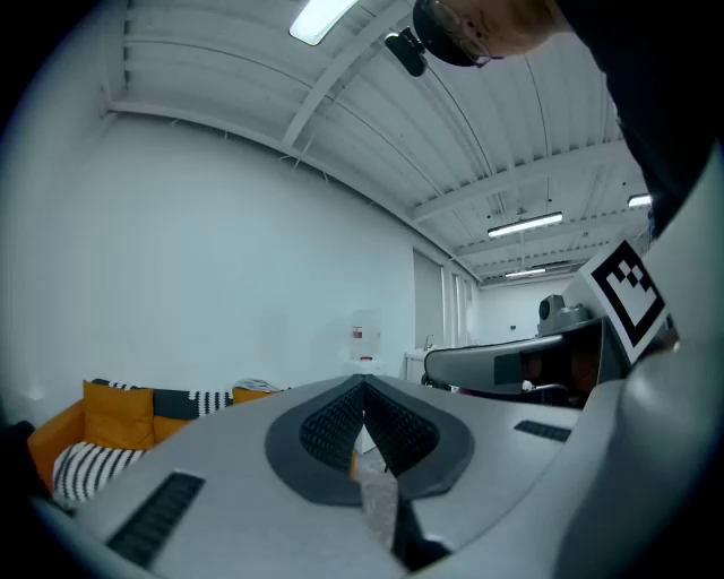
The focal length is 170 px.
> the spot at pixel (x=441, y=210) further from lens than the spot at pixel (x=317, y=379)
yes
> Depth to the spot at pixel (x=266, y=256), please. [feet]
3.9
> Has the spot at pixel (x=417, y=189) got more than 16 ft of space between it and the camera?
no
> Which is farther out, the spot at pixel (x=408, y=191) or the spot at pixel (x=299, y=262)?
spot at pixel (x=408, y=191)
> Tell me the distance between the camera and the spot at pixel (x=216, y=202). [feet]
3.2
